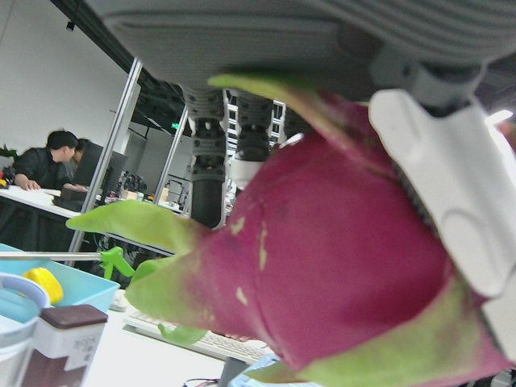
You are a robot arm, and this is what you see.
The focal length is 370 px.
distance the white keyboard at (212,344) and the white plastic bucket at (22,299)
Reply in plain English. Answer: The distance is about 43.5 cm.
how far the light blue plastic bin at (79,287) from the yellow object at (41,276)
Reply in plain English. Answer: Roughly 8.2 cm in a straight line.
